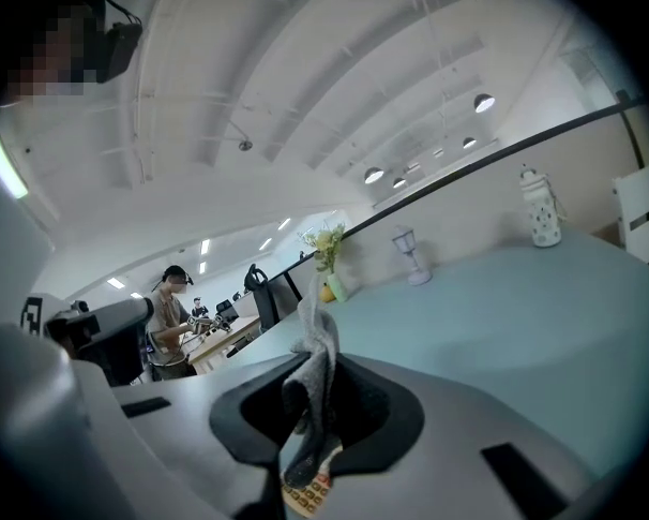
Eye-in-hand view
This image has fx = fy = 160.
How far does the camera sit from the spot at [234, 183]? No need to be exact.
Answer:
approximately 263 cm
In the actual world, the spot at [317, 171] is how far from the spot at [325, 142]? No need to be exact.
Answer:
approximately 87 cm
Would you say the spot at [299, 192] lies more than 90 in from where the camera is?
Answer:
yep
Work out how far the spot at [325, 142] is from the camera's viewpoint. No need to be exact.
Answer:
approximately 366 cm
